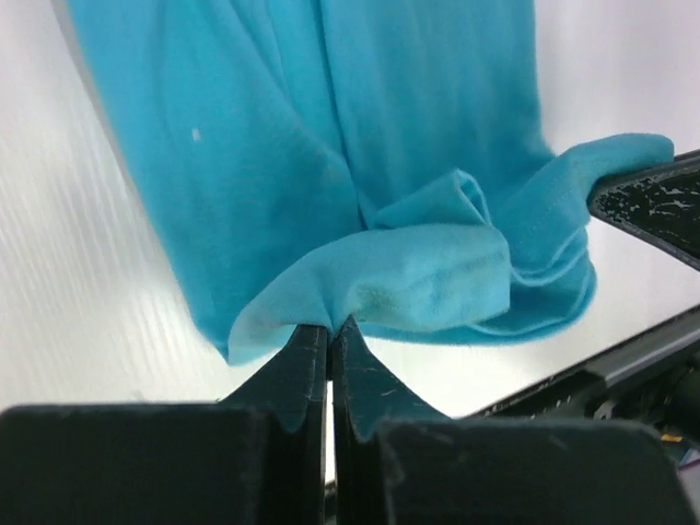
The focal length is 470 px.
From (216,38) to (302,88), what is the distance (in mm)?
41

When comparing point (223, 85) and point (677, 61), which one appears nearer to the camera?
point (223, 85)

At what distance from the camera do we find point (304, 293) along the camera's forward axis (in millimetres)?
131

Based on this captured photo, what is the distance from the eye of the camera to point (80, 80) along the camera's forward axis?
171 mm

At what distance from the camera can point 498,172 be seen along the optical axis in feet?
0.852

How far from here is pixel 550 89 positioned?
0.894 feet

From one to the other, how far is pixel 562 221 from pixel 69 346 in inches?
7.98

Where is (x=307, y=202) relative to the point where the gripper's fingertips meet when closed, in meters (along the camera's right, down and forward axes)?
(-0.013, -0.047, 0.073)

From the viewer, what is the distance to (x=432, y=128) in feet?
0.790

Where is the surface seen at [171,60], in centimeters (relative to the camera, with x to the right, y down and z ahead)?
(-7.0, -7.8, 17.9)

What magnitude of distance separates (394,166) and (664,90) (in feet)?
0.693

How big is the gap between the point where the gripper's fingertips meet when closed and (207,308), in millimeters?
87

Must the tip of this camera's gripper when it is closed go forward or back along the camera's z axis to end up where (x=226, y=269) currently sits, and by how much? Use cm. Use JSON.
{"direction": "forward", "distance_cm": 6.4}

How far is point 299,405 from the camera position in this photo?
7.8 centimetres

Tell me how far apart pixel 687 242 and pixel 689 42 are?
0.220 m

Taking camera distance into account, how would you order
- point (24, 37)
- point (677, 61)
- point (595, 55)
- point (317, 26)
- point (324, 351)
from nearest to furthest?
point (324, 351)
point (24, 37)
point (317, 26)
point (595, 55)
point (677, 61)

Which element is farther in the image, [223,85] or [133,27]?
[223,85]

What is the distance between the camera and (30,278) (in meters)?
0.181

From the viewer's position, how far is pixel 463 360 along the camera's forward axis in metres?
0.301

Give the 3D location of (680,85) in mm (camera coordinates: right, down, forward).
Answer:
(219, -117, 321)

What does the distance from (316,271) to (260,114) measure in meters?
0.097

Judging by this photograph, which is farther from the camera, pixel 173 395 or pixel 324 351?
pixel 173 395

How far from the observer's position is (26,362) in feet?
0.619

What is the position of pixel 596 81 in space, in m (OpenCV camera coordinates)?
(0.147, -0.108, 0.287)

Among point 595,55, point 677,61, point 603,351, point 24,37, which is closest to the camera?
point 24,37

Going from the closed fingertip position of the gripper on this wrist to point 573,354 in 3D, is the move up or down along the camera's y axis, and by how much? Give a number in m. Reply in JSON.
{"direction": "down", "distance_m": 0.048}

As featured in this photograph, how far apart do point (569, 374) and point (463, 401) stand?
10.0cm
